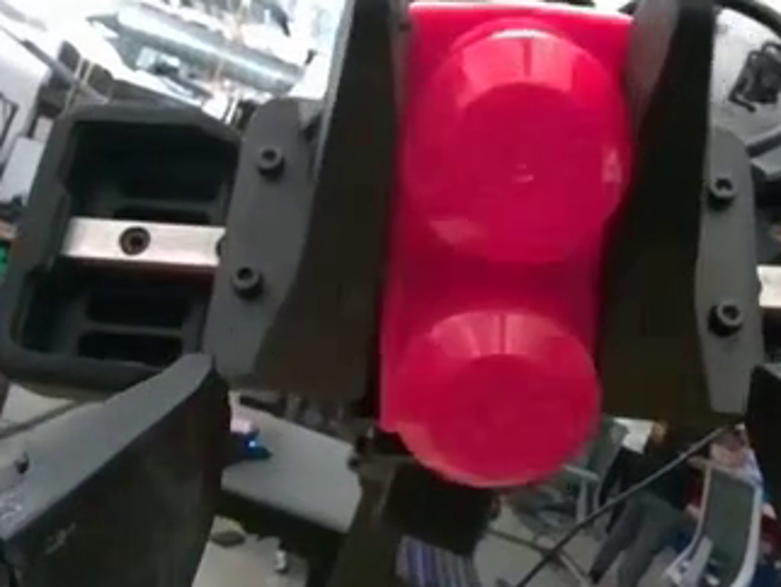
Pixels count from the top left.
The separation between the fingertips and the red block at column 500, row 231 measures 3 cm.
